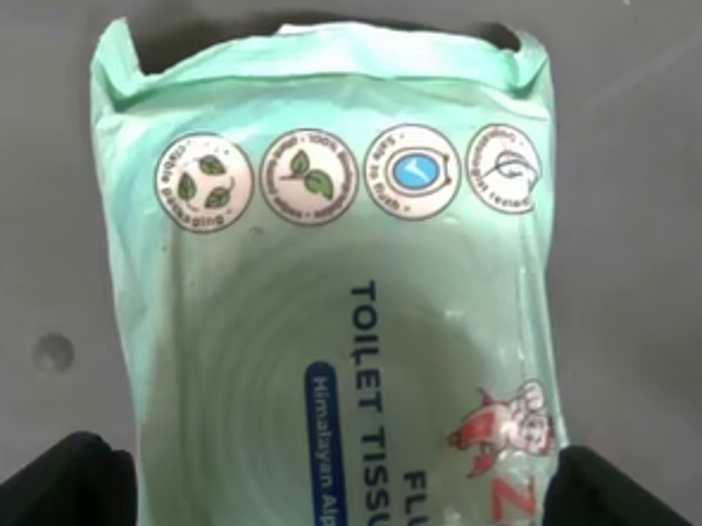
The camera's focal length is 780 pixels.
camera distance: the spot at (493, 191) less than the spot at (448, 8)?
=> Yes
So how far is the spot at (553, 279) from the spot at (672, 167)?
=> 30 mm
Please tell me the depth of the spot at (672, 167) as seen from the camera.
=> 142 mm
